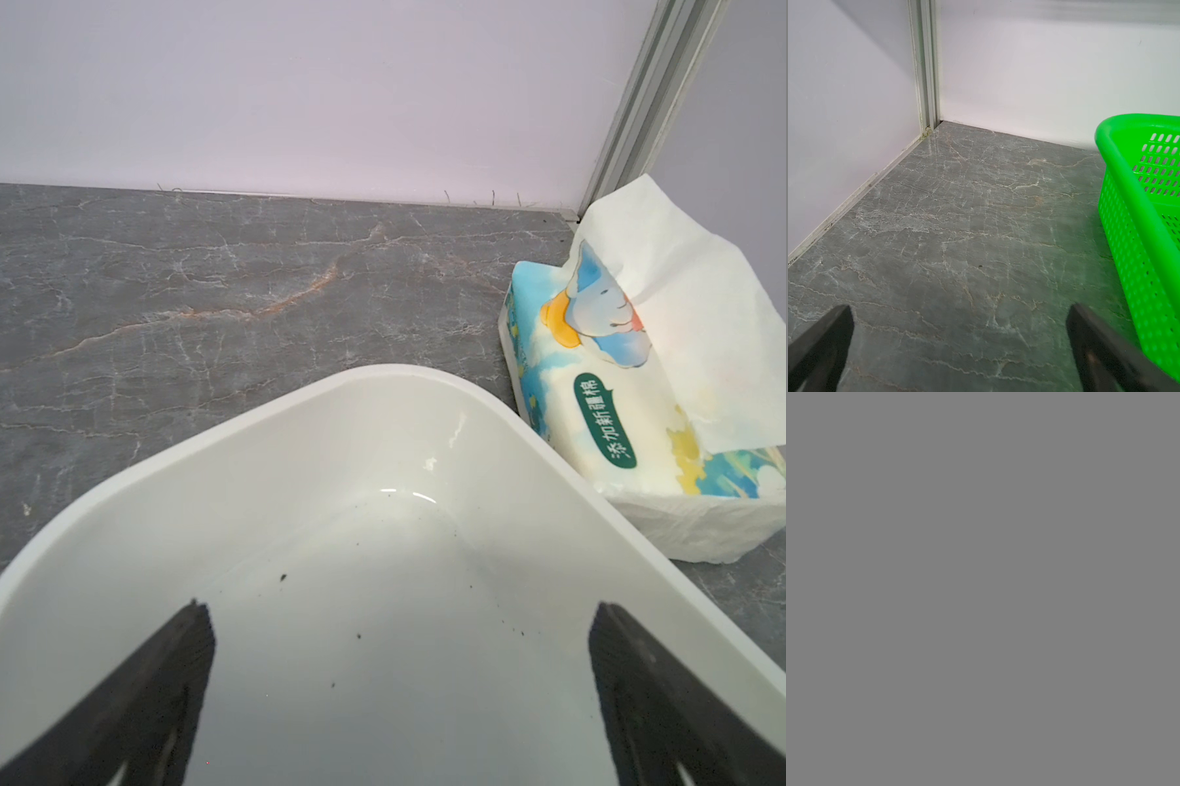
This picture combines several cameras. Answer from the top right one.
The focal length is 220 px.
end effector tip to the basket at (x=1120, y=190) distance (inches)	6.1
